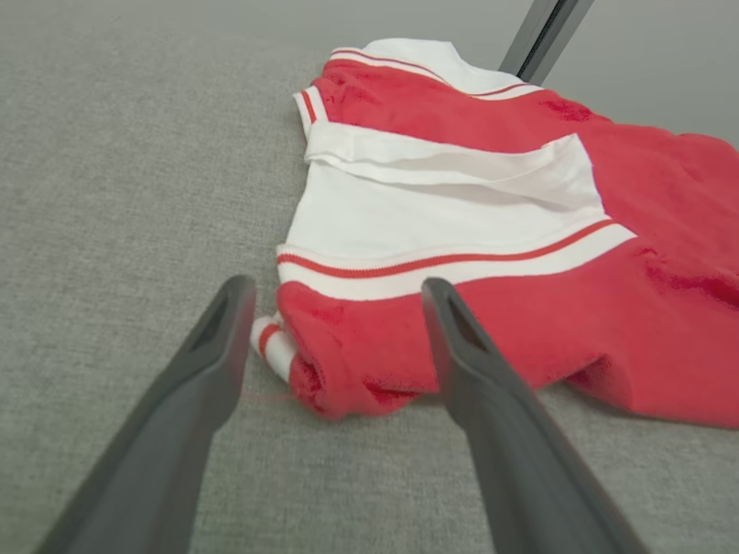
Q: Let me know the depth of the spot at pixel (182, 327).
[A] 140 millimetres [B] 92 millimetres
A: [A]
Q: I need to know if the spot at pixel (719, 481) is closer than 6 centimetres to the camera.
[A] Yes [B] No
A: [B]
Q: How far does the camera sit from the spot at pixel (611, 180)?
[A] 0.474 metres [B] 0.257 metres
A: [B]
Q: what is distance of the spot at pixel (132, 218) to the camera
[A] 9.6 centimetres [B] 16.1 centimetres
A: [B]
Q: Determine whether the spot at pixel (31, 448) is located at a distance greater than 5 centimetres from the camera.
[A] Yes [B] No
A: [A]
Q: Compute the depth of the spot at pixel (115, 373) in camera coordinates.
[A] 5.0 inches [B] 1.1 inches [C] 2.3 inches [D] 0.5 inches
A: [A]
